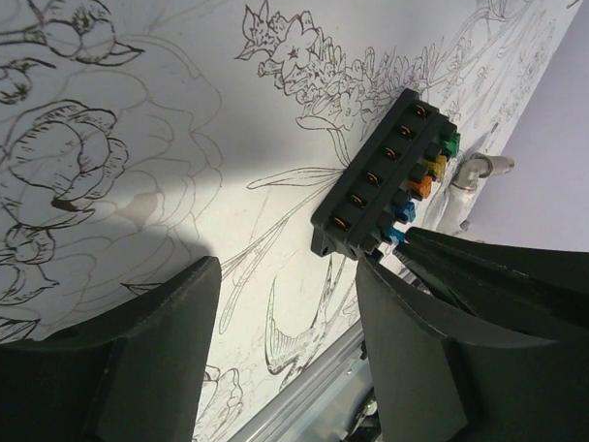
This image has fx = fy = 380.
Does the point at [575, 115] appear deeper in the image than the point at [423, 141]?
Yes.
I want to know how far the point at [575, 115] is from the point at [147, 180]. (Unit: m)
0.699 m.
Which is further into the scene, the point at [263, 398] or the point at [213, 144]?
The point at [263, 398].
